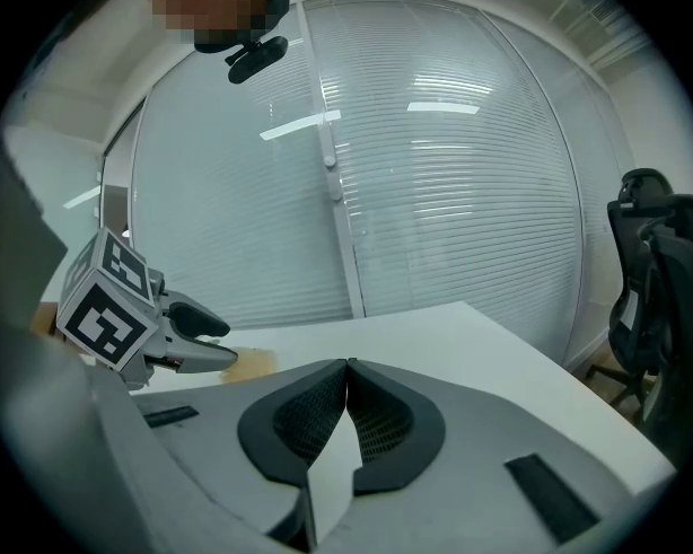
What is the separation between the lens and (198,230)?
19.58 inches

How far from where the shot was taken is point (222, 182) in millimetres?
455

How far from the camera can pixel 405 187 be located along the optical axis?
430 mm

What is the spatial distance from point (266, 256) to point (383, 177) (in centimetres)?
41.7

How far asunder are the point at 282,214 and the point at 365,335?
40.1 centimetres

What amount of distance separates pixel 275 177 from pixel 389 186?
1.107 feet

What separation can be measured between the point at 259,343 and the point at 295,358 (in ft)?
0.491

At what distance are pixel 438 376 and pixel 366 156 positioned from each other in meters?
0.534

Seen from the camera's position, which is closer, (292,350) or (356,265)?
(292,350)

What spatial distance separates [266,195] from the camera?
45.7 cm

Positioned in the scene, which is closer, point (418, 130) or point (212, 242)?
point (418, 130)

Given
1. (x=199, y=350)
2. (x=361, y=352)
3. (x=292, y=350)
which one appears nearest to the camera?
(x=199, y=350)

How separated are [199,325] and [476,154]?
0.793 metres

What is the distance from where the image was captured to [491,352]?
20.6cm

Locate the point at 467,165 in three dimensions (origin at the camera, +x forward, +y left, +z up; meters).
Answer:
(0.394, -0.372, 0.342)

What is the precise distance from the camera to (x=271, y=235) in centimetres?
48.2

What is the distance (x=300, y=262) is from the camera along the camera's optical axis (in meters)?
0.493

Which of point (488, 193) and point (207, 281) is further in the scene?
point (207, 281)

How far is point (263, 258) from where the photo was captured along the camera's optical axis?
0.500 metres

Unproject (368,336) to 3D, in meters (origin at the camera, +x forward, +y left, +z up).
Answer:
(0.346, -0.046, -0.126)

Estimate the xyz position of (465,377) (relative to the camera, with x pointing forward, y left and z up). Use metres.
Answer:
(0.183, -0.161, -0.138)

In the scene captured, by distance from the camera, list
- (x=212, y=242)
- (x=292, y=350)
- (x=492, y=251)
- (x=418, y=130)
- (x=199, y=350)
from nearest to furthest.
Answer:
1. (x=199, y=350)
2. (x=292, y=350)
3. (x=418, y=130)
4. (x=492, y=251)
5. (x=212, y=242)

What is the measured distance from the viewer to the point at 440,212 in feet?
1.434
